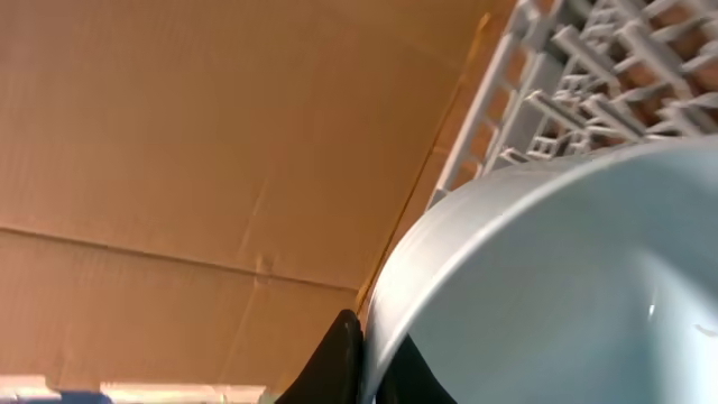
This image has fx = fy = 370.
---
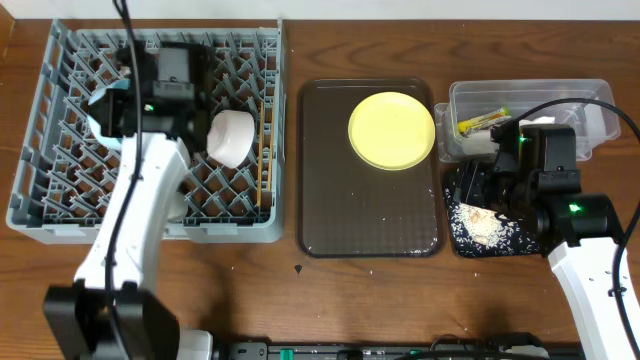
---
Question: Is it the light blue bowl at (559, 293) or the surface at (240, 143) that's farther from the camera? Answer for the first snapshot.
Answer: The surface at (240, 143)

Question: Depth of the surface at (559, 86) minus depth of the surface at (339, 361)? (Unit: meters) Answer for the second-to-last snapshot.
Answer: 0.303 m

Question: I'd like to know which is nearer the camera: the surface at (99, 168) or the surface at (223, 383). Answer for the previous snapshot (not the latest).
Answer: The surface at (99, 168)

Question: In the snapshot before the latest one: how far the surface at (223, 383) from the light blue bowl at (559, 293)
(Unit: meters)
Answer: 0.588 m

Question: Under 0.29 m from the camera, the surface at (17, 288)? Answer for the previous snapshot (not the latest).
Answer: No

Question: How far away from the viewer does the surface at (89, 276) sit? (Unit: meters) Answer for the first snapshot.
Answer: 0.440 m

